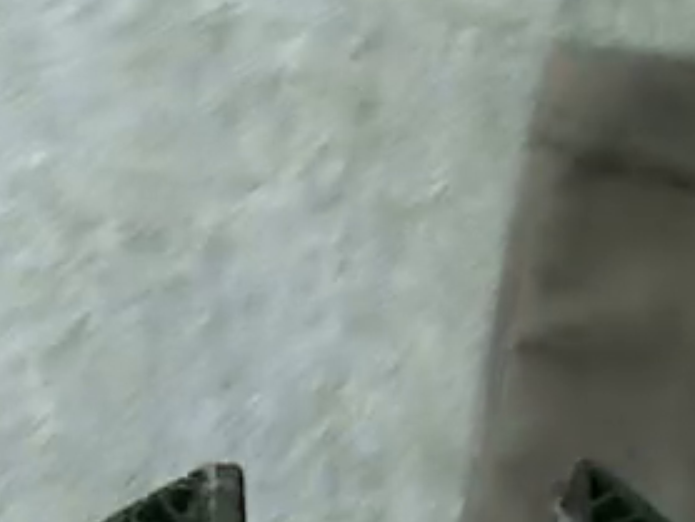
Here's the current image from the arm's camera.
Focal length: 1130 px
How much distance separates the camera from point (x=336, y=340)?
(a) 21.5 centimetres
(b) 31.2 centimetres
a
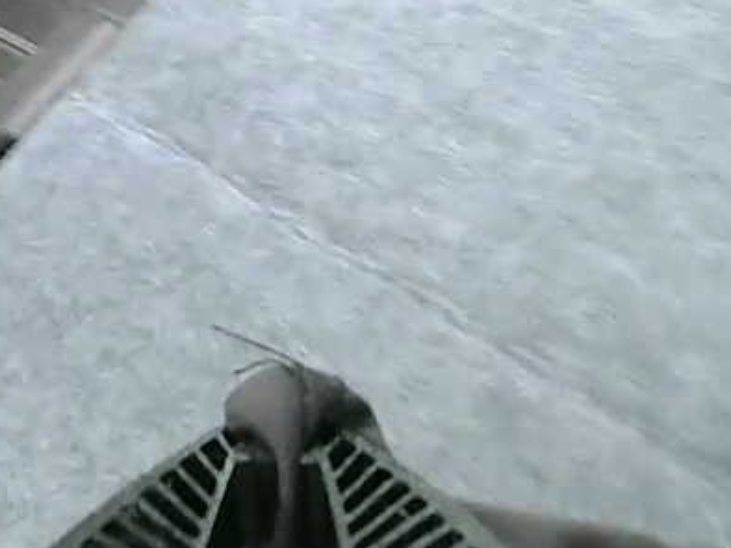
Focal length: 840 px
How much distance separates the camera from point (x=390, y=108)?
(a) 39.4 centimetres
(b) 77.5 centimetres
a
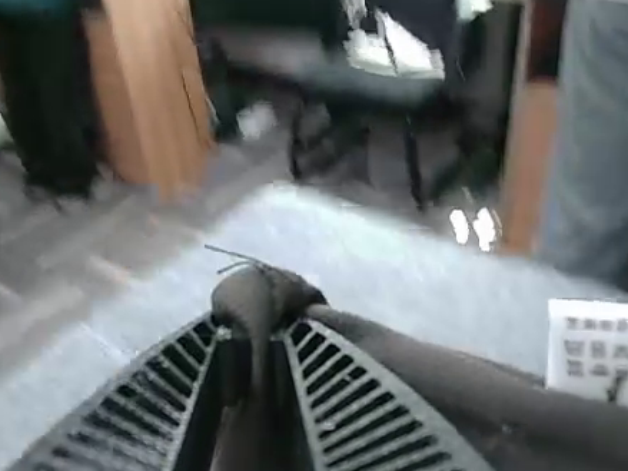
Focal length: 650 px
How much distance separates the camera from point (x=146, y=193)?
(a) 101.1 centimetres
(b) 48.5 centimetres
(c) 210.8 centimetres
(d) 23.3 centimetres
c
